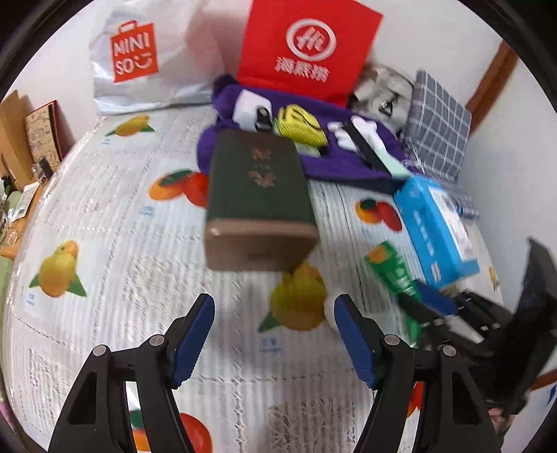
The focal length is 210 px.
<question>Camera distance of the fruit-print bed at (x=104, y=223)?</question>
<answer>16.9 centimetres</answer>
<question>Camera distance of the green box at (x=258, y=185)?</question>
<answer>15.3 centimetres</answer>
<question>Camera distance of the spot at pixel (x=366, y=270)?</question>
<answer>21.6 centimetres</answer>
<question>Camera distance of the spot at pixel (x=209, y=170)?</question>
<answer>22.2 centimetres</answer>
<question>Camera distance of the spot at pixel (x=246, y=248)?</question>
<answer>14.7 centimetres</answer>
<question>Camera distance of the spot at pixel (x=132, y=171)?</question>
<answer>20.8 centimetres</answer>
